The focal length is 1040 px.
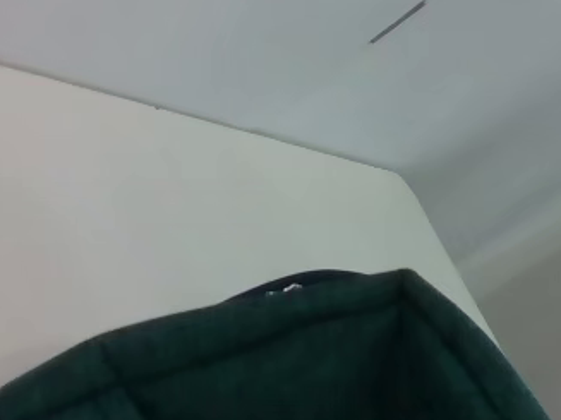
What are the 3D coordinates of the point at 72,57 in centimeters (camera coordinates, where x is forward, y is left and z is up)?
(49.6, 9.5, 7.0)

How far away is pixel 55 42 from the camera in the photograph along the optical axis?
47.9 cm

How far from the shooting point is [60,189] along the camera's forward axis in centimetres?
45.8

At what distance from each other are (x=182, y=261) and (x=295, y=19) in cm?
14.7

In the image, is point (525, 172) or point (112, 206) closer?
point (112, 206)

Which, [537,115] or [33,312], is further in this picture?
[537,115]

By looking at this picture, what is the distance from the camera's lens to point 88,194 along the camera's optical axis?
1.554ft

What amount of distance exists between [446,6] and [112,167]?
241 mm

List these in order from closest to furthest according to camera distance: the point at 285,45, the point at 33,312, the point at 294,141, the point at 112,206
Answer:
1. the point at 33,312
2. the point at 112,206
3. the point at 285,45
4. the point at 294,141

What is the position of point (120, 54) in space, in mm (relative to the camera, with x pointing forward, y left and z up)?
(511, 75, 74)

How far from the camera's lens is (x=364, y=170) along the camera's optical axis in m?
0.81

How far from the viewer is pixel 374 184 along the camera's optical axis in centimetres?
80.7

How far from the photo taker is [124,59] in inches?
20.35

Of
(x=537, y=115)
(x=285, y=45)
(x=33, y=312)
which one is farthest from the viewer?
(x=537, y=115)

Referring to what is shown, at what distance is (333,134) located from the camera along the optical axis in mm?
729

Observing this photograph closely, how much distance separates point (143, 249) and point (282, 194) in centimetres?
18.0

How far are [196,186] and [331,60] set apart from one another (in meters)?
0.12

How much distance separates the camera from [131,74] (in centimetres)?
53.4

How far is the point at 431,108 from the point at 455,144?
10.4 centimetres

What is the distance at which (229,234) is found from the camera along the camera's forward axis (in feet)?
1.85

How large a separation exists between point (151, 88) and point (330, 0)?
104mm

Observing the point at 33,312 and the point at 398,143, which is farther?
the point at 398,143

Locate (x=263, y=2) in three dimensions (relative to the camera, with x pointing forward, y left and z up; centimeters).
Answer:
(52.8, 0.8, 10.3)
